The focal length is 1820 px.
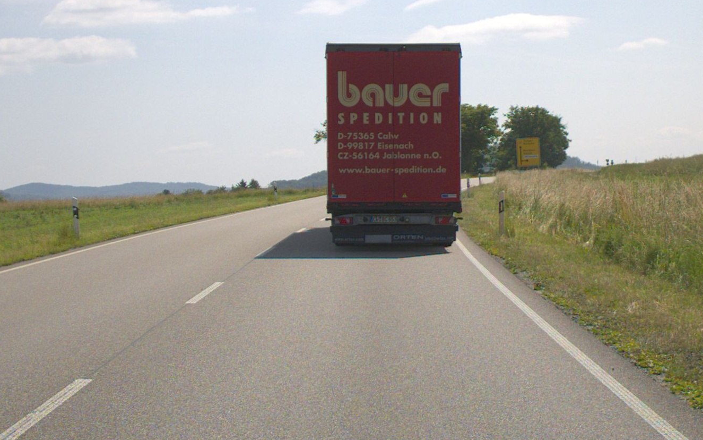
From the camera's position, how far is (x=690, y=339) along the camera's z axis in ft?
53.4

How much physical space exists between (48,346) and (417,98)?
18004mm

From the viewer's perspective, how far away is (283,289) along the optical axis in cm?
2402

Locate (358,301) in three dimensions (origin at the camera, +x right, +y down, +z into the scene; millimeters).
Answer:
(84, 960, 21735)

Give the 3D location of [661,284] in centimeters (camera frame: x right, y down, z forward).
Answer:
(413, 85, 2420)

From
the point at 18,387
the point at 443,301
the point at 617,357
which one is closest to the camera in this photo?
the point at 18,387

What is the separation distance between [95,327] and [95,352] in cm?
266

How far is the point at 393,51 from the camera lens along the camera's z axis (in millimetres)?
33464

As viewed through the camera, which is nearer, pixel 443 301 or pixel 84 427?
pixel 84 427

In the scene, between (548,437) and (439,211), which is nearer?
(548,437)

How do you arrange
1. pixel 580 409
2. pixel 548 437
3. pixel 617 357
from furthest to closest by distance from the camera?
1. pixel 617 357
2. pixel 580 409
3. pixel 548 437

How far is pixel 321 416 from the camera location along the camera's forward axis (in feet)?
37.7

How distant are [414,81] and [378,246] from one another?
310 centimetres

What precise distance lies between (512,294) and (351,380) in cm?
998

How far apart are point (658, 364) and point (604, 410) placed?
314 centimetres

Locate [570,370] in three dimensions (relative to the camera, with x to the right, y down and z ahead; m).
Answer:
(1.73, 1.18, 14.34)

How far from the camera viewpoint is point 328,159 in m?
33.7

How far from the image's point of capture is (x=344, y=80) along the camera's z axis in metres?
33.7

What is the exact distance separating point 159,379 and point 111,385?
0.56 m

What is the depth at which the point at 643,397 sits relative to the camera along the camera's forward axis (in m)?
12.6

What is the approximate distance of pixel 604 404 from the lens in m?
12.3

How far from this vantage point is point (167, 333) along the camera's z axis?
686 inches

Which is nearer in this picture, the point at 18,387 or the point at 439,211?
the point at 18,387
